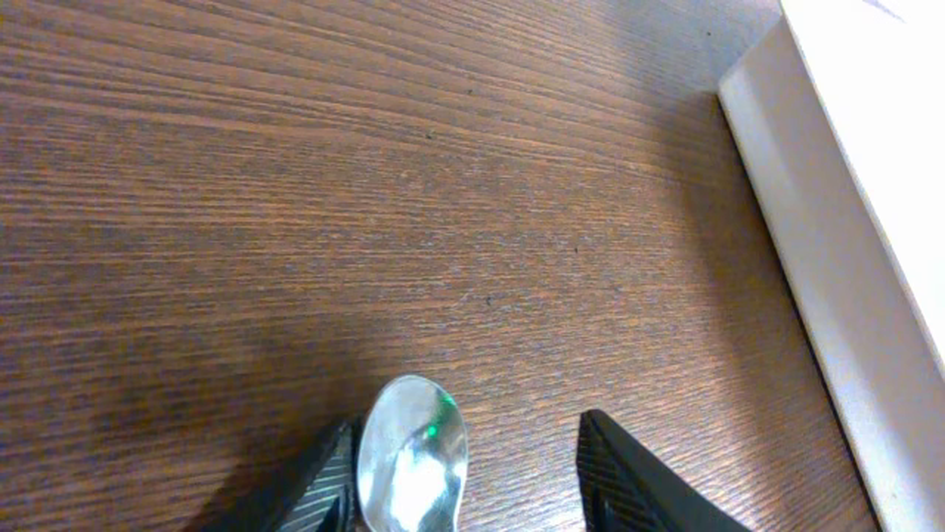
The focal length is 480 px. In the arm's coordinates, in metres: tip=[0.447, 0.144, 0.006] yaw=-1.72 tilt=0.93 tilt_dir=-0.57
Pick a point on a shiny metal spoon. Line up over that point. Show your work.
Shiny metal spoon: pixel (415, 452)
Going straight down, the gripper lands at: (468, 437)
Gap right in the picture ~ -0.013 m
Gap up in the picture ~ -0.003 m
Picture right, in the arm's axes = (cos(yaw), sin(yaw)) = (cos(-1.72), sin(-1.72)) = (-0.149, -0.989)
Picture up, in the arm's axes = (-sin(yaw), cos(yaw)) = (0.989, -0.149)
Move = gap right * picture right + gap up * picture up = -0.013 * (-0.149, -0.989) + (-0.003) * (0.989, -0.149) = (-0.001, 0.013) m
Target = tip + move = (0.447, 0.144) + (-0.001, 0.013) = (0.446, 0.157) m
Length of the move = sqrt((-0.001)**2 + 0.013**2) = 0.013 m
Lined up before moving (within 0.02 m)? 0.013 < 0.02, so yes
